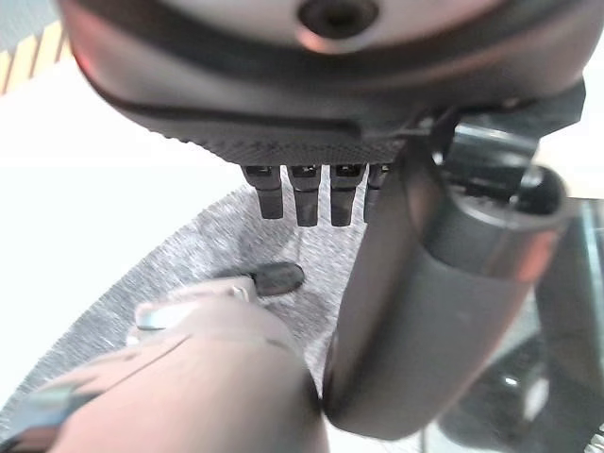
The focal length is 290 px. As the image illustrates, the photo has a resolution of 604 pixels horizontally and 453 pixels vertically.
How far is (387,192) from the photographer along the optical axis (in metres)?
0.065

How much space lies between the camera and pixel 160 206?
556 millimetres

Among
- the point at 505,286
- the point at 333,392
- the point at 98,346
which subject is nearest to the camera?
the point at 505,286

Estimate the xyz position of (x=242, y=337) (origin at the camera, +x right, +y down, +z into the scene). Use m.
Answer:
(-0.025, 0.032, 0.092)

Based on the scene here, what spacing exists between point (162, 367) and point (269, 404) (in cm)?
2.9

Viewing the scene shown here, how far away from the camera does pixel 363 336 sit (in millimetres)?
73

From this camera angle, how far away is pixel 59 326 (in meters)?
0.513

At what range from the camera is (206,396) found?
0.064m

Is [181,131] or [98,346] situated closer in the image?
[181,131]

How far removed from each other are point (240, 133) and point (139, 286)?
0.580 m

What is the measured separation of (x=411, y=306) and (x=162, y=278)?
579 millimetres

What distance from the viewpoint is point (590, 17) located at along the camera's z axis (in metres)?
0.040

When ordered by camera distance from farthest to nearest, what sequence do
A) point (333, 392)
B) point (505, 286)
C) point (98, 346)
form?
point (98, 346)
point (333, 392)
point (505, 286)

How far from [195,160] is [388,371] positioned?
599 mm

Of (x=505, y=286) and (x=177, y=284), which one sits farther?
(x=177, y=284)

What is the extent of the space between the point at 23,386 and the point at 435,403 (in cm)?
73.1

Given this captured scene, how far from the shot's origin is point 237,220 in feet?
1.888

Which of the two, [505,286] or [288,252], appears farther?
[288,252]

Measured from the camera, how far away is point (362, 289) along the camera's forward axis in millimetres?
74

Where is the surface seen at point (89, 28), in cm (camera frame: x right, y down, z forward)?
(-3.7, -3.3, 4.5)

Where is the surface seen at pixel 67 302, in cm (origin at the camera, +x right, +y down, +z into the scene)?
(-45.8, 11.7, 51.7)

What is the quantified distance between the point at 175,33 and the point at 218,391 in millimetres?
72

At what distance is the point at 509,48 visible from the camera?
0.044 meters
